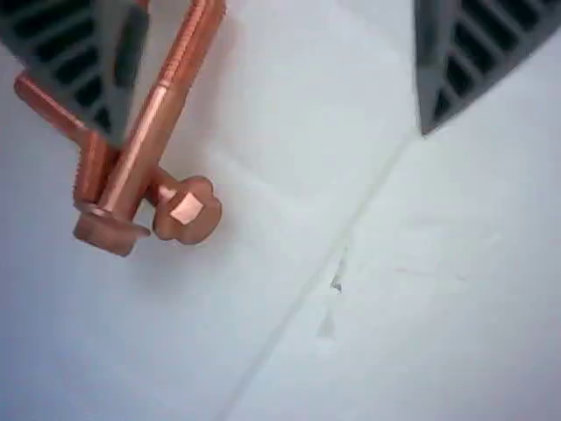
Query: If you measured straight from the spot at (311, 400) to the spot at (474, 248) with a ruler, what would you get?
Result: 0.136 m
Query: Camera-to-spot at (392, 402) range?
Result: 0.239 m
Query: Which one is more in the foreground, the spot at (93, 302) or the spot at (474, 248)?
Result: the spot at (93, 302)
Query: From the camera, how far is the spot at (56, 236)?
Result: 0.211 m
Query: distance from the spot at (392, 402) to the spot at (327, 350)?
Result: 0.052 m
